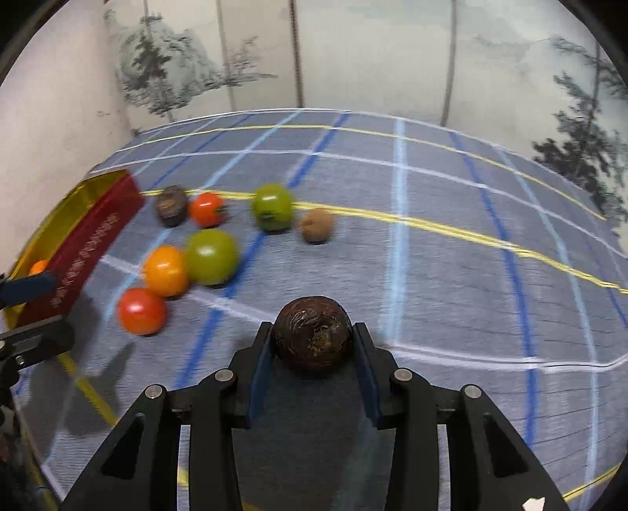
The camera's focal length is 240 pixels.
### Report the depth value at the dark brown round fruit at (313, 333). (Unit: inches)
4.0 inches.

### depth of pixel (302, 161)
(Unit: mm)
267 millimeters.

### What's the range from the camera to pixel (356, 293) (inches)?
5.9 inches.

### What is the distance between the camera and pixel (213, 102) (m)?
0.973 meters.

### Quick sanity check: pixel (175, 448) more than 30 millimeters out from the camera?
Yes.

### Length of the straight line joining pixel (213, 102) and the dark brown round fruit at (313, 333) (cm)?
134.8 centimeters.

